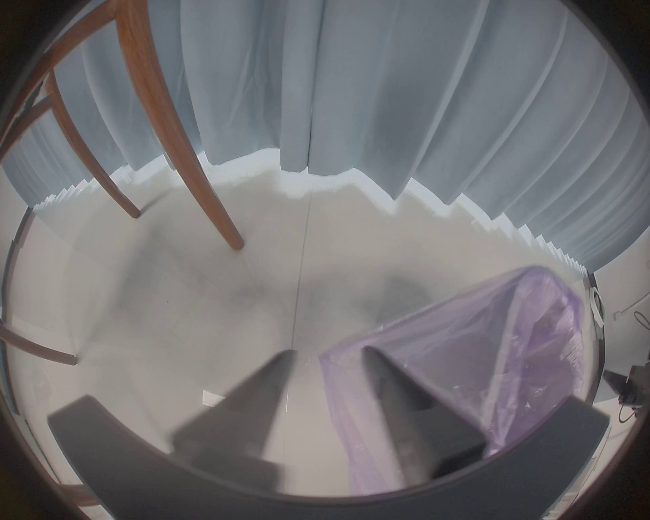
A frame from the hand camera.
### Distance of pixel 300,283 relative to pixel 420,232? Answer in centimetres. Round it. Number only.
30

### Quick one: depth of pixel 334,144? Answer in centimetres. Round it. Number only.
31

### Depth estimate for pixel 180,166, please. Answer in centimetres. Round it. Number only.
13

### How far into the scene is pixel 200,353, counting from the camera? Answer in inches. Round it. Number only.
9

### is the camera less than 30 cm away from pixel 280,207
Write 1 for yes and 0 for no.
0

